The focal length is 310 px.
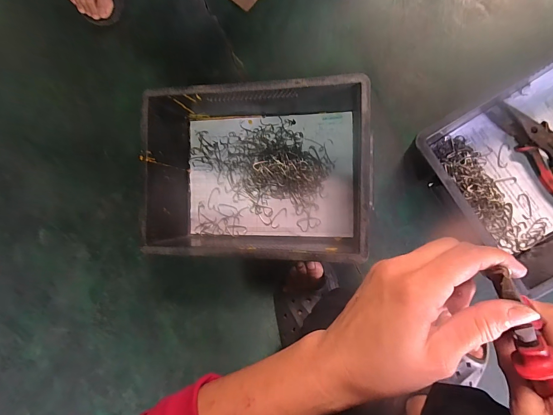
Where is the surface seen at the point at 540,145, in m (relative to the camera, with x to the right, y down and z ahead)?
(0.392, -0.092, 0.433)

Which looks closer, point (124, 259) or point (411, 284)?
point (411, 284)

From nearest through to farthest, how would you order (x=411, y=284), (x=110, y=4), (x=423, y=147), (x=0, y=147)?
1. (x=411, y=284)
2. (x=423, y=147)
3. (x=110, y=4)
4. (x=0, y=147)

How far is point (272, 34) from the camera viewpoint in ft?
1.860

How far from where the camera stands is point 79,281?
0.643 m

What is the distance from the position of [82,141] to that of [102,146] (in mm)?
52

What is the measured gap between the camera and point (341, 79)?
405 millimetres

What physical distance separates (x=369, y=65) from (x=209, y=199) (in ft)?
1.205

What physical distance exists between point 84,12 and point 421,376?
0.803m

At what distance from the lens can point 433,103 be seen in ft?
1.634

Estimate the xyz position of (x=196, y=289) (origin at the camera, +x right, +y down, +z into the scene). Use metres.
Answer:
(-0.148, 0.154, 0.593)

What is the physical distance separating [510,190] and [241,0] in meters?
0.560

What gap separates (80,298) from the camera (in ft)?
2.089

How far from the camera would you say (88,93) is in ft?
2.176

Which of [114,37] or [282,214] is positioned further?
[114,37]

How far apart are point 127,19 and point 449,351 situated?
0.749 meters

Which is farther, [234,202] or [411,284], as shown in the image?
[234,202]

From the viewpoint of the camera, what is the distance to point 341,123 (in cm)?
51.1

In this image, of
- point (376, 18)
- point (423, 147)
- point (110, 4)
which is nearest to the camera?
point (423, 147)

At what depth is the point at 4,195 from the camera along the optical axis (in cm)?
72.0

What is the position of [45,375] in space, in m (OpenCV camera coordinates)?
(-0.467, 0.340, 0.662)

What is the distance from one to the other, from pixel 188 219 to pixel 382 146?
36.6 centimetres

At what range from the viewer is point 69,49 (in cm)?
66.5
